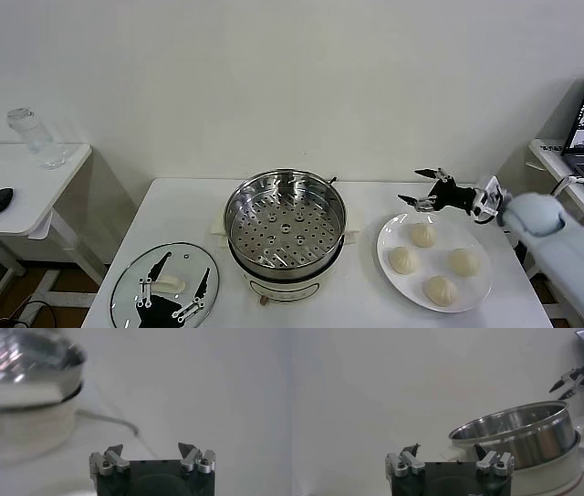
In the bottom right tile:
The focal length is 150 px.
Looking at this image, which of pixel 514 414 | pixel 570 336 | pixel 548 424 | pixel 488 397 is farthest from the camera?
pixel 570 336

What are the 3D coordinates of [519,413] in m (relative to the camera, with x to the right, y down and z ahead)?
(0.261, 0.003, 0.481)

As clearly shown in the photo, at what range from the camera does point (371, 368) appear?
23.45 inches

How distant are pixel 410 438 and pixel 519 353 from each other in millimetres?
699

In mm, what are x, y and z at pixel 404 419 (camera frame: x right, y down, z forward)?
(-146, 29, 640)

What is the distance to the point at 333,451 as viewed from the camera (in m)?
0.589

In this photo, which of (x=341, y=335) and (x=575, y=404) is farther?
(x=575, y=404)

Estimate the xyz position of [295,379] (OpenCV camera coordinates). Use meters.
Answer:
(-0.519, -0.120, 0.538)

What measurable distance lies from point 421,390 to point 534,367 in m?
0.625

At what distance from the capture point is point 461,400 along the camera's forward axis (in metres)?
0.693

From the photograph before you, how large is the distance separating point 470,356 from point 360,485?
749 millimetres

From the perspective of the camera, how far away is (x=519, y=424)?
0.485 m

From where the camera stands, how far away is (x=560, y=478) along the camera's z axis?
0.929ft

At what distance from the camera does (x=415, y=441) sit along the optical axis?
2.159ft

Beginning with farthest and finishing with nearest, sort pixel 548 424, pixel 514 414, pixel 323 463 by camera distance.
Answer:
pixel 323 463
pixel 514 414
pixel 548 424

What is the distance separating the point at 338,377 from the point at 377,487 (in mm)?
476

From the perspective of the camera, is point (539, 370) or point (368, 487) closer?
point (368, 487)

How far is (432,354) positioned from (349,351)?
0.327m

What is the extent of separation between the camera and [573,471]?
0.952 ft

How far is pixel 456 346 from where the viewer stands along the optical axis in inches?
26.68

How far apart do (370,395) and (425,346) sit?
0.308 m

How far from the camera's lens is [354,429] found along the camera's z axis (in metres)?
0.599

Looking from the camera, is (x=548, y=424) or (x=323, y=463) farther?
(x=323, y=463)
